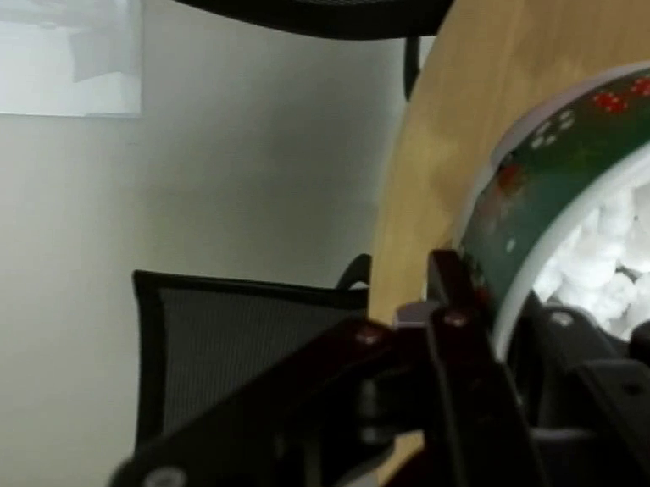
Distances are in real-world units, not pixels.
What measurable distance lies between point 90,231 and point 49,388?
1.285ft

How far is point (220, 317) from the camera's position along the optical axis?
2.708ft

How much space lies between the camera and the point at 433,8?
0.62 meters

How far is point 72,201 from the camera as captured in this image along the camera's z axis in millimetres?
1265

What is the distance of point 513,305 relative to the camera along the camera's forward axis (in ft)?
0.42

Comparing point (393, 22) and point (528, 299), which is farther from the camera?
point (393, 22)

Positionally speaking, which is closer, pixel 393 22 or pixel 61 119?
pixel 393 22

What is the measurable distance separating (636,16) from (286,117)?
3.227ft

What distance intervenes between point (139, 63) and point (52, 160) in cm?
25.1

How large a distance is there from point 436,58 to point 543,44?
13.8 cm

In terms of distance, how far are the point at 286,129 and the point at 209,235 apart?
0.29 meters

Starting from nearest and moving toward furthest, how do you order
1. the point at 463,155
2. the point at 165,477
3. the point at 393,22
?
the point at 165,477 < the point at 463,155 < the point at 393,22

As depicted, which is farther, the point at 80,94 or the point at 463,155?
the point at 80,94

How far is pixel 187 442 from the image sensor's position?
0.308ft

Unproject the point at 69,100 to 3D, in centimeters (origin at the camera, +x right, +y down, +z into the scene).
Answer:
(-47.6, -26.9, 118.4)

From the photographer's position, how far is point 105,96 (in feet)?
3.92

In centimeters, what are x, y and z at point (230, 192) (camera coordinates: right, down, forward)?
(-20.2, -10.9, 133.7)

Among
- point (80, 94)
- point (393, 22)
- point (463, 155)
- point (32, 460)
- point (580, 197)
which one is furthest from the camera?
point (32, 460)

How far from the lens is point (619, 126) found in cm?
12.8

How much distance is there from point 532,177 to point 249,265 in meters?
1.30

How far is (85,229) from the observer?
1.29 metres

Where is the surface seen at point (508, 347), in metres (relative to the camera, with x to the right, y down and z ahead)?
(0.039, 0.022, 0.132)

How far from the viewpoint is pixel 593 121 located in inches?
5.33
